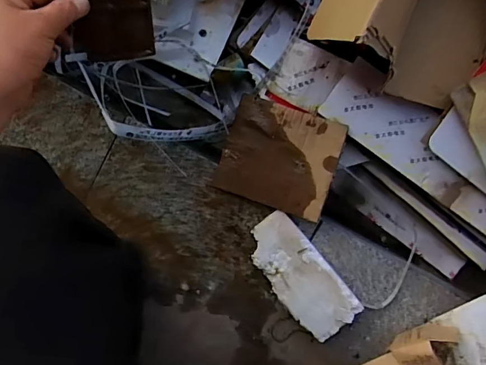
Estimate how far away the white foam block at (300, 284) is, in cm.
58.6
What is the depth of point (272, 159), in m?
0.569
